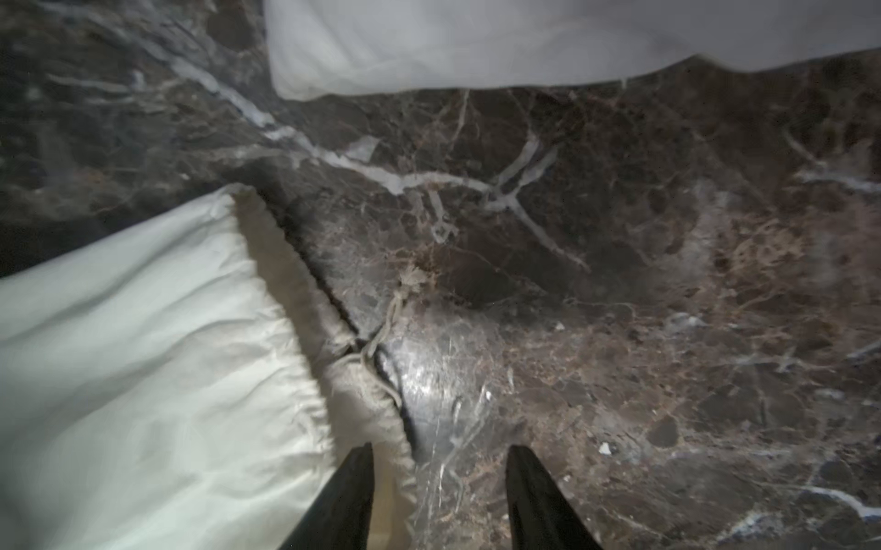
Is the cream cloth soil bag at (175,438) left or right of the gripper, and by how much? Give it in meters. Left by 0.101m.
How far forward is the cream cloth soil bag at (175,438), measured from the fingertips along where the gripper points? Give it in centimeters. 1.8cm.
